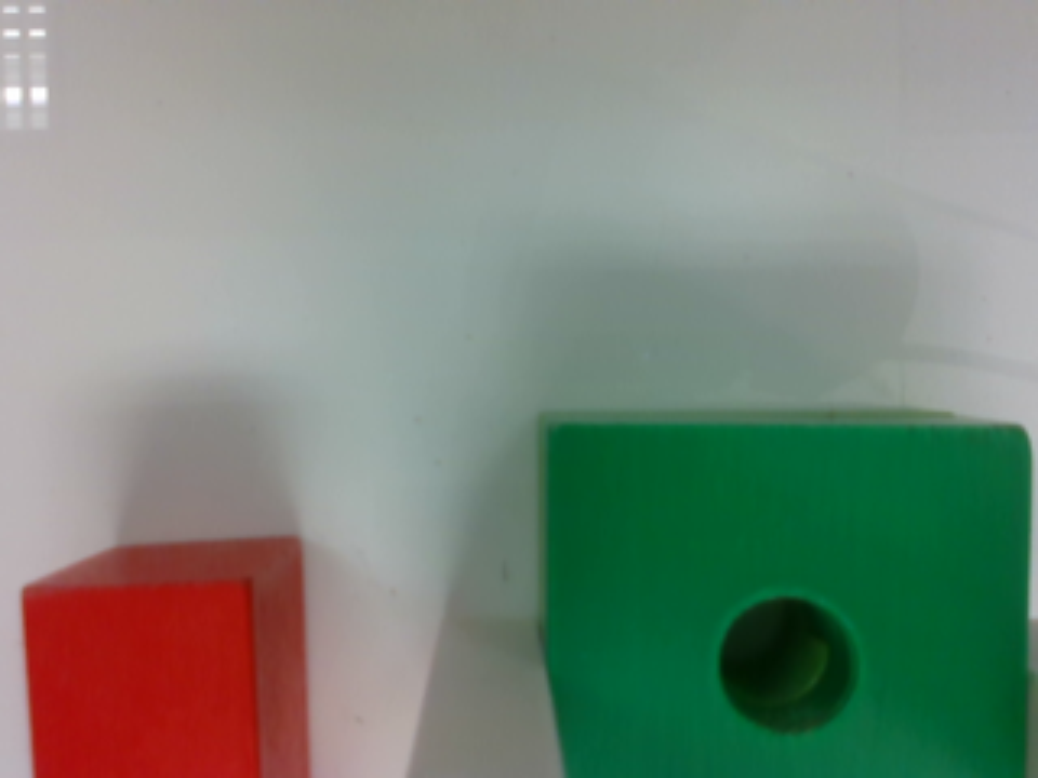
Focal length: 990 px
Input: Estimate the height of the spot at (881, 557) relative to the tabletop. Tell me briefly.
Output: The spot at (881, 557) is 0.034 metres above the tabletop.
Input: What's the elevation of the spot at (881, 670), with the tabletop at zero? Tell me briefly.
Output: The spot at (881, 670) is 0.034 metres above the tabletop.
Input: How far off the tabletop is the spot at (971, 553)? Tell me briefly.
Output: Relative to the tabletop, the height of the spot at (971, 553) is 0.034 metres.
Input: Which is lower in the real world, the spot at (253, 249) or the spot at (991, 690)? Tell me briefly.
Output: The one that's lower is the spot at (253, 249).
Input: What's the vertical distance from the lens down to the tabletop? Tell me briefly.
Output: The camera is 0.149 metres above the tabletop.
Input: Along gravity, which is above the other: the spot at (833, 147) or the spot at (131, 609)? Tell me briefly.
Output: The one that's higher is the spot at (131, 609).
